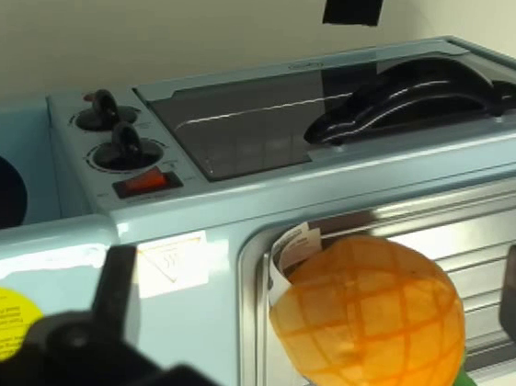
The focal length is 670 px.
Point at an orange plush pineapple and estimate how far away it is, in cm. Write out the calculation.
Pixel: (373, 327)
Edges: (268, 313), (465, 336)
Apparent size = sqrt((465 - 268)**2 + (336 - 313)**2) = 198 px
Real size ~ 9.3 cm
Distance from the camera = focal length * real size / apparent size = 670 * 9.3 / 198 = 31.5 cm
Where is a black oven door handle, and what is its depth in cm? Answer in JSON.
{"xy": [415, 92], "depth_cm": 36.7}
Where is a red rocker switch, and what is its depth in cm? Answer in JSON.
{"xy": [147, 181], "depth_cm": 32.9}
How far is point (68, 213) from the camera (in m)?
0.423
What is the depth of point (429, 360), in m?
0.307
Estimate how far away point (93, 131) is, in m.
0.401
